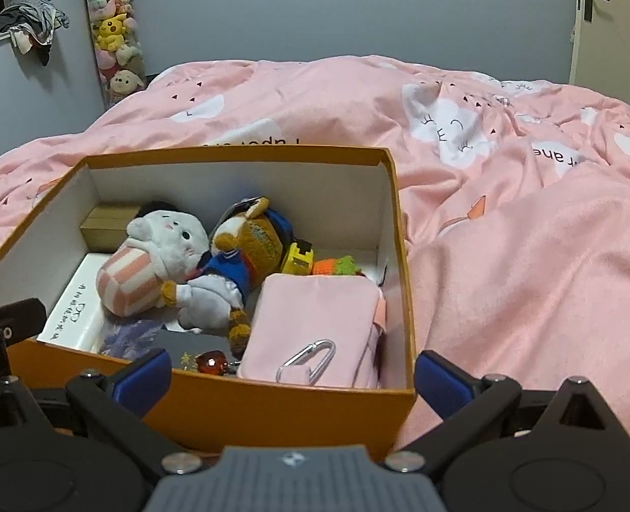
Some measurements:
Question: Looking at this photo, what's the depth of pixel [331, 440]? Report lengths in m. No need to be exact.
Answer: 0.18

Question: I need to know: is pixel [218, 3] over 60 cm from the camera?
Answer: Yes

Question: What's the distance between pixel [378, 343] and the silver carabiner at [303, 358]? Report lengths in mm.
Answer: 51

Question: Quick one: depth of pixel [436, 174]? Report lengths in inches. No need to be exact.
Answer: 17

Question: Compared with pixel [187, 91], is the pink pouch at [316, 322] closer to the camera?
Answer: Yes

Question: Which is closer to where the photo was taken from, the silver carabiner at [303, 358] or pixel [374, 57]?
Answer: silver carabiner at [303, 358]

